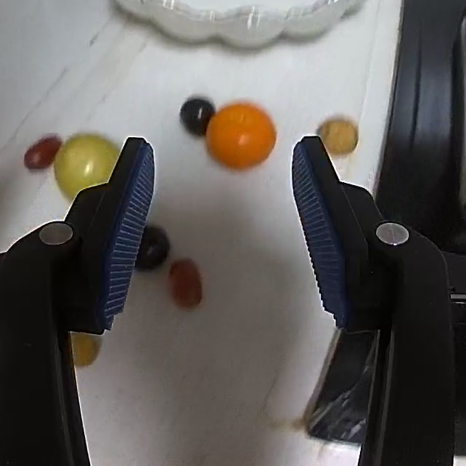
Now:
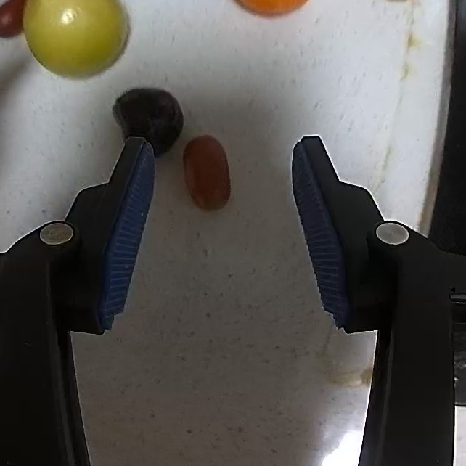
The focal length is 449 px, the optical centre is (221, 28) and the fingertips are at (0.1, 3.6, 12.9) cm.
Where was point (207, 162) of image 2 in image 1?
[186, 275]
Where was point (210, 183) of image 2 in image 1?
[187, 287]
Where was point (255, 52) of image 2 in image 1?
[225, 197]
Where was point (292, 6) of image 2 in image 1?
[253, 164]
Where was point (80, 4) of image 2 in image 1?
[98, 161]
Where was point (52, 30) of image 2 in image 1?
[77, 178]
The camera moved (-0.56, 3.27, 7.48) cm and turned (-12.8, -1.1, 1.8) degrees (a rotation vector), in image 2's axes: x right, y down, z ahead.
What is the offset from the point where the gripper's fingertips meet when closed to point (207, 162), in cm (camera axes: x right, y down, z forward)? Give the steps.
Same point in image 1: (186, 275)
Lens distortion: too large to triangulate
Estimated depth ≈ 16.3 cm
Right of the camera = (x - centre x) × depth / focal length = (207 - 221) × 16.3 / 449 = -0.5 cm
Down from the camera = (y - centre y) × depth / focal length = (162 - 28) × 16.3 / 449 = 4.9 cm
From the fingertips = (right, down, depth) - fingertips = (-0.5, 4.9, 16.3) - (0.1, 3.6, 12.9) = (-0.6, 1.3, 3.4) cm
Would closing now pinch that exact spot? no
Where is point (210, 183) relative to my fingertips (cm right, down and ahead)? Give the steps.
Same point in image 1: (187, 287)
Lens distortion: too large to triangulate
Estimated depth ≈ 16.0 cm
Right of the camera ≈ -0.4 cm
Down from the camera ≈ 5.7 cm
From the fingertips = (right, down, depth) - fingertips = (-0.4, 5.7, 16.0) - (0.1, 3.6, 12.9) = (-0.5, 2.1, 3.1) cm
Would closing now pinch that exact spot? no
